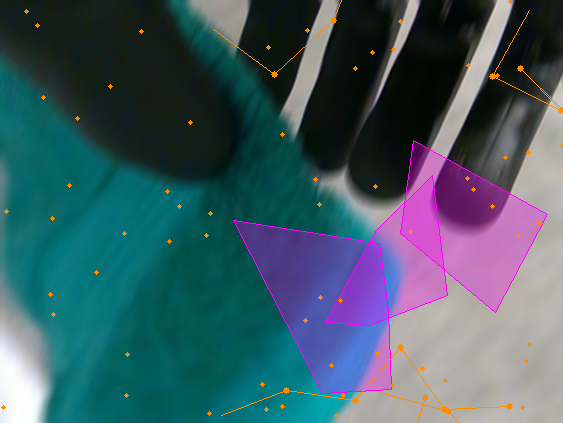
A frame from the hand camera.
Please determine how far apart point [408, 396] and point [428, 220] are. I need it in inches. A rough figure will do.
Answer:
Just about 7 in.
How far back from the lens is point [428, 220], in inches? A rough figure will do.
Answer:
Looks like 21 in.
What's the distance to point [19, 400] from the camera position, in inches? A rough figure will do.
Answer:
The depth is 22 in.
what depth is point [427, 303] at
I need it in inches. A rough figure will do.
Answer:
21 in or so.
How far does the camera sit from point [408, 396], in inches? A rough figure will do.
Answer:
About 20 in from the camera.
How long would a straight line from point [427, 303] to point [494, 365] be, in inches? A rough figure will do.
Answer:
I get 3 in.
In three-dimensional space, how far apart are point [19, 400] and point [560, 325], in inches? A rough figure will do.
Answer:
They're about 21 in apart.
